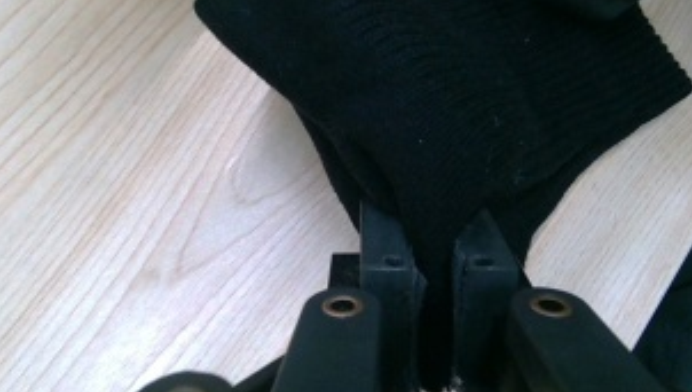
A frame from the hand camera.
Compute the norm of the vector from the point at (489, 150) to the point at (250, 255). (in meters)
roughly 0.089 meters

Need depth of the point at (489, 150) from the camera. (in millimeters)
Maybe 95 millimeters.

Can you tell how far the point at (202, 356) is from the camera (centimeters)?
Close to 15.2 centimeters.

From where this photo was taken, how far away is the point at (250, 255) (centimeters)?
15.8 centimeters, roughly.

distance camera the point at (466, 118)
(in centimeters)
Close to 9.2 centimeters.

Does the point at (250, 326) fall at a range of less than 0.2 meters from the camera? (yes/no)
yes

